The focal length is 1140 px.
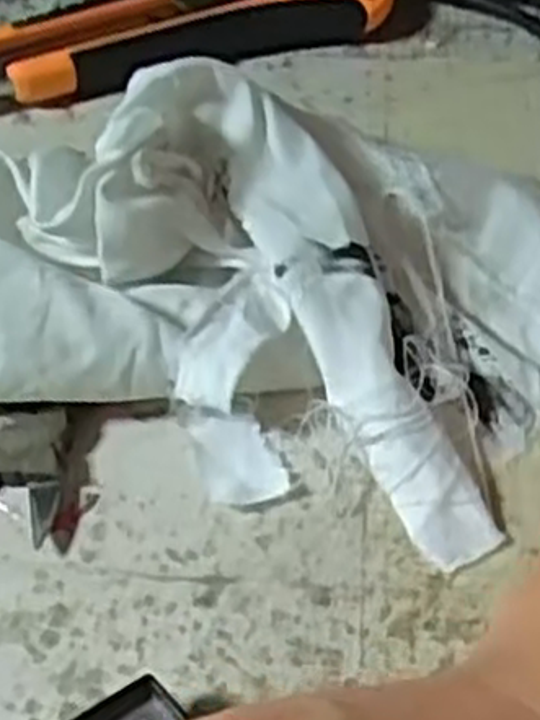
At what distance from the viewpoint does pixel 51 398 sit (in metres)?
0.288

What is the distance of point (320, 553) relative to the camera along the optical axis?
10.93 inches

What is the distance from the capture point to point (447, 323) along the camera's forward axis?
30.6 cm

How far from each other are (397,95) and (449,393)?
0.410 ft

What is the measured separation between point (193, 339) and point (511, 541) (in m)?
0.093

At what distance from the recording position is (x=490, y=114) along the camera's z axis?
1.211ft

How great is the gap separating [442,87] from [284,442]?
14.5cm

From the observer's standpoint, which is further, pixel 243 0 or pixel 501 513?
pixel 243 0

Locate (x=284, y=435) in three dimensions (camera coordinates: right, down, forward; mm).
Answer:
(4, 20, 297)

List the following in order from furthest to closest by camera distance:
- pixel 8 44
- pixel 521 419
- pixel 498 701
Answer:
pixel 8 44 > pixel 521 419 > pixel 498 701

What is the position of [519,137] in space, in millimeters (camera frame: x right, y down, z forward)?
(78, -69, 363)

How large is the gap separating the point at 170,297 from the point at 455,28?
160 millimetres

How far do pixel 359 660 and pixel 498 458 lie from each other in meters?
0.066

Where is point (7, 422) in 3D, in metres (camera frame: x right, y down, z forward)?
(-0.067, 0.016, 0.293)

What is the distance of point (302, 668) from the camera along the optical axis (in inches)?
10.17

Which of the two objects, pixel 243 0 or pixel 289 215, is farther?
pixel 243 0

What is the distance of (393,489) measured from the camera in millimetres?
280

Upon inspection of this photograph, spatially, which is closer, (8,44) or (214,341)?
(214,341)

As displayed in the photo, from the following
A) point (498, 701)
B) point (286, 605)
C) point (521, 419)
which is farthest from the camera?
point (521, 419)

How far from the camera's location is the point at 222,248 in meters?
0.306

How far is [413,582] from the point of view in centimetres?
27.1

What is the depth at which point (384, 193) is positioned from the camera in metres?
0.324

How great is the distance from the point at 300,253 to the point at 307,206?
0.016 metres
